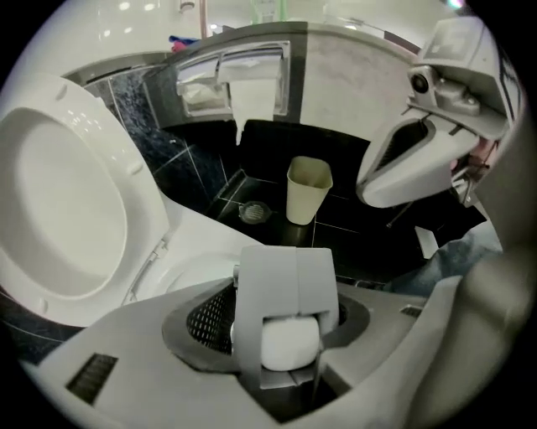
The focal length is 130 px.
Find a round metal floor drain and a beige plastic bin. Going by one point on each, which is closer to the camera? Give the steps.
Round metal floor drain: at (254, 211), depth ≈ 82.7 cm
Beige plastic bin: at (307, 191), depth ≈ 51.3 cm
Comparison: 51.3 < 82.7
Closer to the camera: beige plastic bin
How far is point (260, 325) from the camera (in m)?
0.058
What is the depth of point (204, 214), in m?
0.803
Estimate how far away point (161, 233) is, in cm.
22.4
